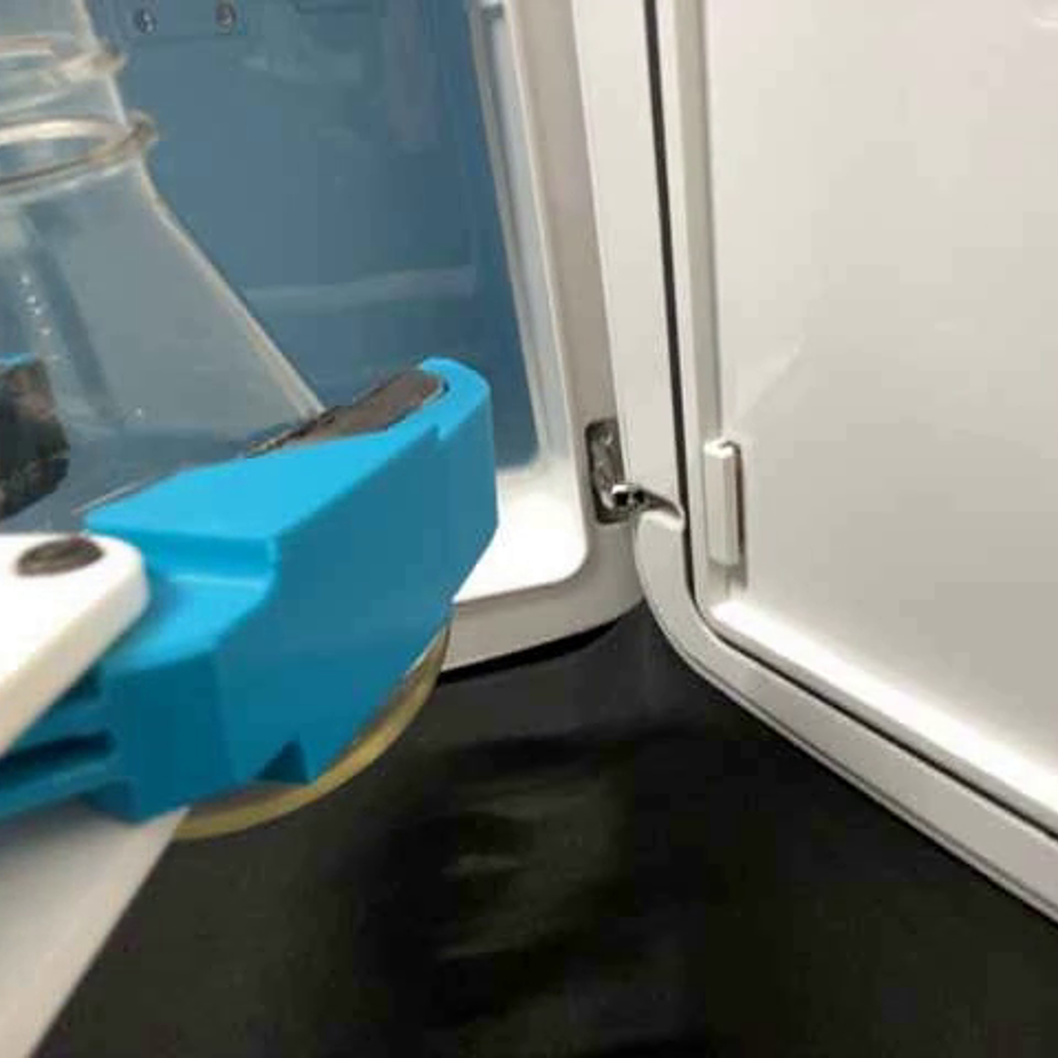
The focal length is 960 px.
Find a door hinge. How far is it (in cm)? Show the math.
Location: (618, 497)
Endpoints: (592, 425), (631, 516)
Size in the image = √((631 - 592)² + (516 - 425)²) = 99 px
Actual size ≈ 3.0 cm
Depth = focal length × actual size / size in the image = 960 × 3.0 / 99 = 29.1 cm
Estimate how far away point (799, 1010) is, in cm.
20.1
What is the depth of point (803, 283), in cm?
20.3
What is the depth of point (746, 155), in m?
0.202
